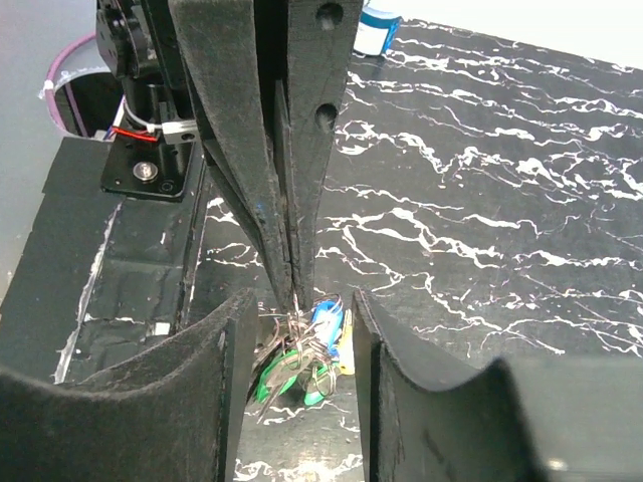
the surface at x=411, y=49 further from lens than the surface at x=462, y=264
Yes or no?

yes

i need the depth for the surface at x=246, y=424
(Unit: centimetres) Round it.

30

farther from camera: the surface at x=531, y=267 or the surface at x=62, y=380?

surface at x=531, y=267

The surface at x=53, y=168: more than 17cm from the lens or not? Yes or no?

yes

